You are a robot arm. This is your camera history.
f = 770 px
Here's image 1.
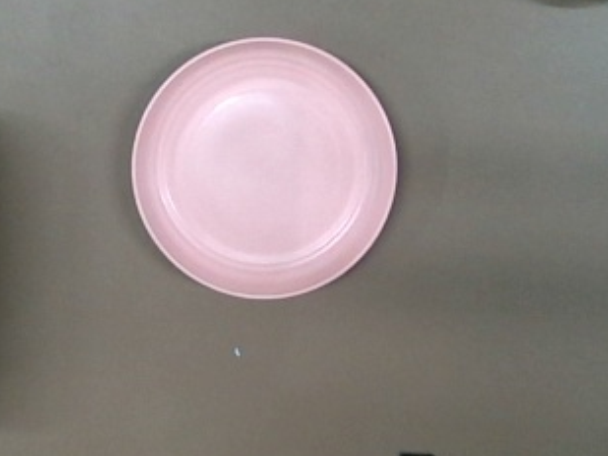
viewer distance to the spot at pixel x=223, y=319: 62 cm
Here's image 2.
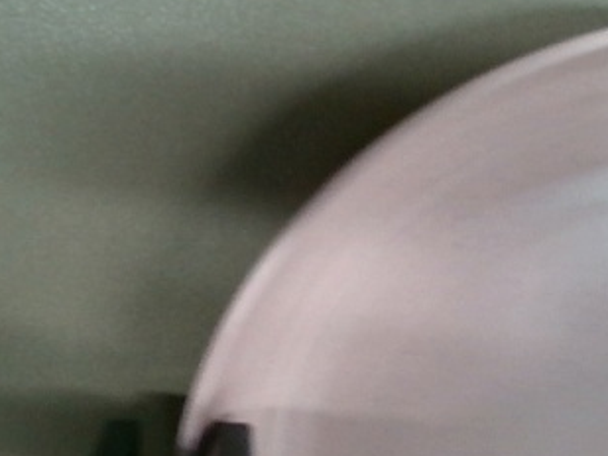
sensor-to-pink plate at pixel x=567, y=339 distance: 17 cm
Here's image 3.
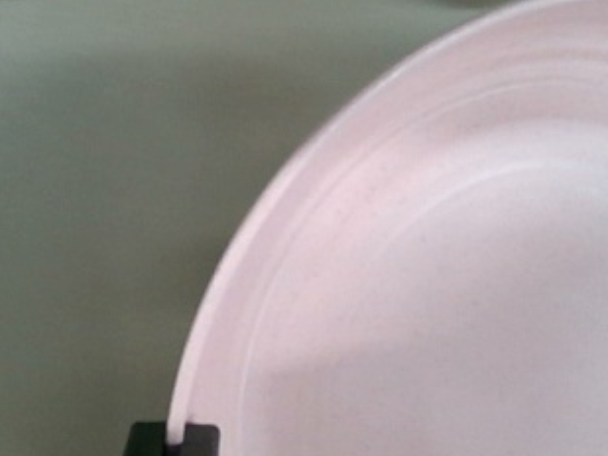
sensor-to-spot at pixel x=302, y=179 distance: 14 cm
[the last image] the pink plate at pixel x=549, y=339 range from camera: 18 cm
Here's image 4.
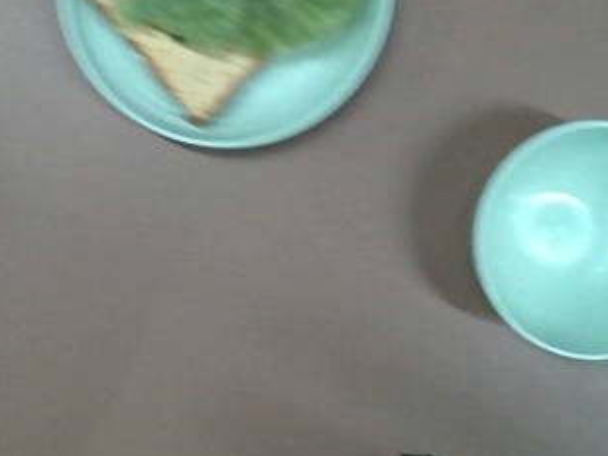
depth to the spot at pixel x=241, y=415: 49 cm
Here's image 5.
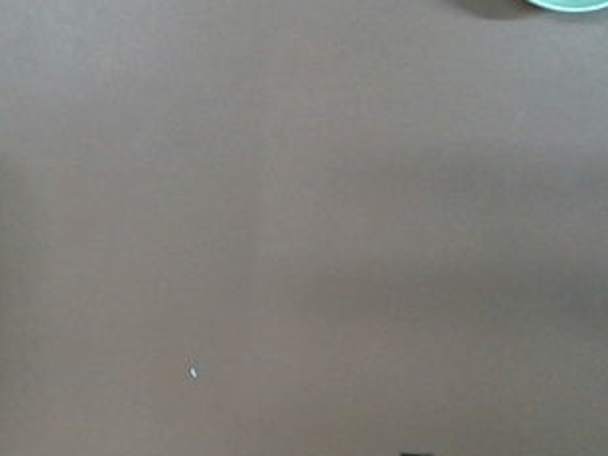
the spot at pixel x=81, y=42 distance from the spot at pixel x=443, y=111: 28 cm
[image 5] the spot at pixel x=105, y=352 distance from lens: 61 cm
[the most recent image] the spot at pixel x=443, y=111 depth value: 60 cm
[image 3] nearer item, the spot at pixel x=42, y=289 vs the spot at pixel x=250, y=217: the spot at pixel x=250, y=217
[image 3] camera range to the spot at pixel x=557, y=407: 18 cm
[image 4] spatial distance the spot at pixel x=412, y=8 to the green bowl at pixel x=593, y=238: 18 cm
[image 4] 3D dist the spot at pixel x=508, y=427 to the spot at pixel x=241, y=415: 17 cm
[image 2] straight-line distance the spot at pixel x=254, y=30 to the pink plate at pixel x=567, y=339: 9 cm
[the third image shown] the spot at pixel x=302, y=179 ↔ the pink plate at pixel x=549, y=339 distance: 8 cm
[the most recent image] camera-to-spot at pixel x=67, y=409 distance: 62 cm
